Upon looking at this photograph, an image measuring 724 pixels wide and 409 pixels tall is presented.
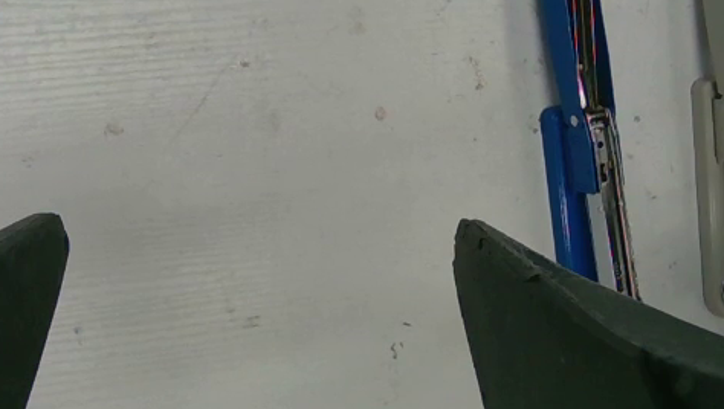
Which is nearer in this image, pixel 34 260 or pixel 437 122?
pixel 34 260

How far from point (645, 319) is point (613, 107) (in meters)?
0.303

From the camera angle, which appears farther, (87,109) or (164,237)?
(164,237)

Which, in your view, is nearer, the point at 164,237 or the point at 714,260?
the point at 164,237

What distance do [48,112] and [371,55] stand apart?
164mm

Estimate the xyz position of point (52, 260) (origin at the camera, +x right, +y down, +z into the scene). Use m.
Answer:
(-0.066, 0.012, 0.135)

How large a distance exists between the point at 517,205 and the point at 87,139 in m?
0.238

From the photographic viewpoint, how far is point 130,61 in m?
0.300

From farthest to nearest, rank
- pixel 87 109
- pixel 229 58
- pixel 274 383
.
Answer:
pixel 274 383 → pixel 229 58 → pixel 87 109

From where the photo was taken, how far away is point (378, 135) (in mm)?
354

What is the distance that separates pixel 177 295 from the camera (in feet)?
1.069

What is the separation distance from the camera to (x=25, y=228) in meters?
0.123

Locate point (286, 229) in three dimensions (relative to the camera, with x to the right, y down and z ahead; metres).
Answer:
(-0.040, 0.013, 0.342)

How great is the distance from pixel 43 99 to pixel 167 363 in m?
0.143

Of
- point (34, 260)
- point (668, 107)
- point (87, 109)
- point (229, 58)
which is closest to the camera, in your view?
point (34, 260)

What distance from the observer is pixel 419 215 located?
0.370 meters

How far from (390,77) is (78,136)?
0.162 metres

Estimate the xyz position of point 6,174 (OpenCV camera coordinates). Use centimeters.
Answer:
(-16.4, -1.3, 28.7)

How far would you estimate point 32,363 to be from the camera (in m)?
0.127

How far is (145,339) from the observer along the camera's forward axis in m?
0.323

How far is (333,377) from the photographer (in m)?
0.365

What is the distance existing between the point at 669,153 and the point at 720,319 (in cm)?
11.9

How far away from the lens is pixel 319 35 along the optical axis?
33.3 centimetres
